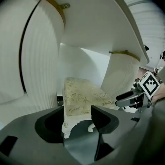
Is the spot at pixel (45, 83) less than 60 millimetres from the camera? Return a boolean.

False

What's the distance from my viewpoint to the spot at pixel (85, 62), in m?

0.581 metres

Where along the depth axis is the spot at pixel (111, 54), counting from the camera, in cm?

39.0 centimetres

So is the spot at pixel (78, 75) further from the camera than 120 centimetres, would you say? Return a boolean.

False

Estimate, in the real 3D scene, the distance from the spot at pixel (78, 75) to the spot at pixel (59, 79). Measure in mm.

237 millimetres

